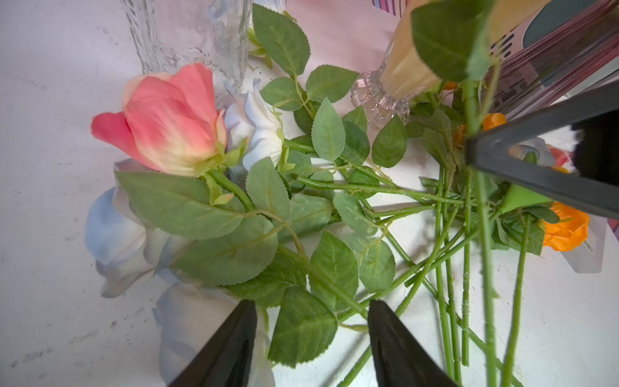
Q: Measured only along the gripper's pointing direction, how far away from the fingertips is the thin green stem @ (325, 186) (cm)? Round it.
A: Roughly 12 centimeters.
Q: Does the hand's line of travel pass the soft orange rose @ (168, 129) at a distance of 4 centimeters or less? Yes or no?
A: No
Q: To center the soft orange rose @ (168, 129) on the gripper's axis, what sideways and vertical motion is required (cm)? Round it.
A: It's 7 centimeters to the left and 6 centimeters up in the gripper's frame.
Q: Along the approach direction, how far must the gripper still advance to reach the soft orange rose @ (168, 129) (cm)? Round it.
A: Close to 5 centimeters.
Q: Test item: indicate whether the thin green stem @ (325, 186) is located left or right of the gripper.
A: It's right for the thin green stem @ (325, 186).
